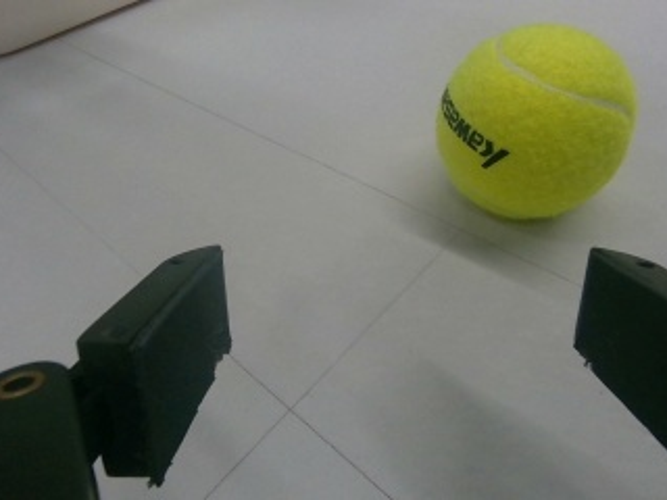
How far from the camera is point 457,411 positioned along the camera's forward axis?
0.422 ft

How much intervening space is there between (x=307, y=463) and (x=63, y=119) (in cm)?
25.5

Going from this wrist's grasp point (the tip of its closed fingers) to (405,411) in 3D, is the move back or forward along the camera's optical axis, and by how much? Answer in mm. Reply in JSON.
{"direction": "forward", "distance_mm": 19}

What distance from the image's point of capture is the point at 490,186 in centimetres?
15.1

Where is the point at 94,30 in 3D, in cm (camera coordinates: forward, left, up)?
(36.9, 18.9, 17.5)

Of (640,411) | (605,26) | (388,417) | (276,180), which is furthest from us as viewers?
(605,26)

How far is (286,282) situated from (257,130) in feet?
0.355

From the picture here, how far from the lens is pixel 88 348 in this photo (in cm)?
6.6

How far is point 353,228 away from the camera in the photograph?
0.185 metres

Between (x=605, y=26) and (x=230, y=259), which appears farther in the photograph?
(x=605, y=26)

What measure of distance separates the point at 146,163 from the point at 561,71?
0.634 ft

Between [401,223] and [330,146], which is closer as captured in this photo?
[401,223]

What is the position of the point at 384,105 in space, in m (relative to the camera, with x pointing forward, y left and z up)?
(0.246, -0.028, 0.079)

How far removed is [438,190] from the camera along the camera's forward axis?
0.635 ft

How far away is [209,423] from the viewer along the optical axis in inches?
5.39

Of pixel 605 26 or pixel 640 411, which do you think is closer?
pixel 640 411

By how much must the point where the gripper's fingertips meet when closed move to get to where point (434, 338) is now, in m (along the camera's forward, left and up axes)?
(0.034, -0.017, -0.022)

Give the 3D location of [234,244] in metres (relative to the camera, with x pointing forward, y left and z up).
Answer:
(0.187, 0.040, 0.002)

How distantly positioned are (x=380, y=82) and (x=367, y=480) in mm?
215

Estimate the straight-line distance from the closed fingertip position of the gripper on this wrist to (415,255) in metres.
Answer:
0.061

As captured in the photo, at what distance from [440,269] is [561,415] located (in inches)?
2.44

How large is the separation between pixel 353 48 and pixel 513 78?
0.186 m

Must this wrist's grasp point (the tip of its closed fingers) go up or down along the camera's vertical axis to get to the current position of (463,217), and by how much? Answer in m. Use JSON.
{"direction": "up", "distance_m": 0.020}

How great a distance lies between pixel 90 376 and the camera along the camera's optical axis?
0.067m

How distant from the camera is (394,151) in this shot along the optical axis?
0.217m

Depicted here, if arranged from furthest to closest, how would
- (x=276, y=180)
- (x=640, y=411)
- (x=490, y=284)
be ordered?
(x=276, y=180)
(x=490, y=284)
(x=640, y=411)

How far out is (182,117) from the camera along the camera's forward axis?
0.262 metres
